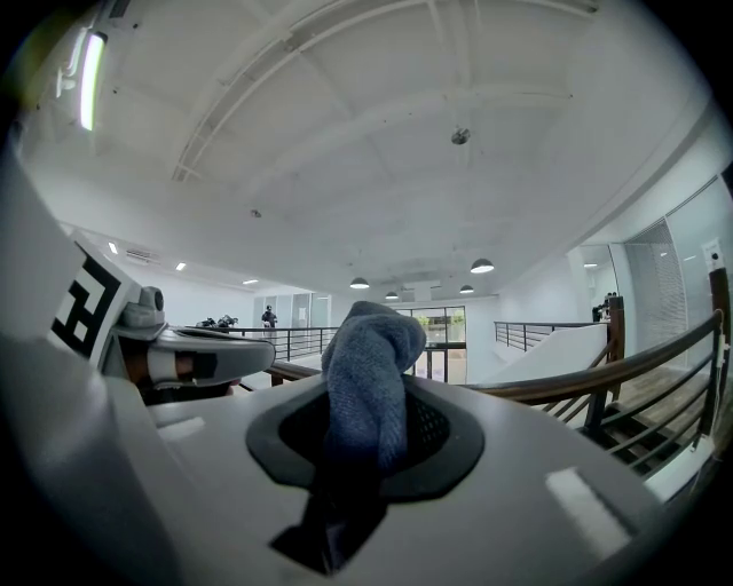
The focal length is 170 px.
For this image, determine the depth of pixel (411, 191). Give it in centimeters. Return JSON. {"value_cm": 298.0}
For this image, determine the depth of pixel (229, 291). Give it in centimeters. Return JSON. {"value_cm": 663.3}
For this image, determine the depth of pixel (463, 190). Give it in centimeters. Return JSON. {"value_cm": 279.2}
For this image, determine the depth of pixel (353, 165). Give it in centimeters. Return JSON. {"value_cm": 245.5}
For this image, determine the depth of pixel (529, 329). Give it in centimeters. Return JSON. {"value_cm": 352.0}
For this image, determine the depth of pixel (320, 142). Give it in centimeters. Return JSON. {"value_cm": 190.9}
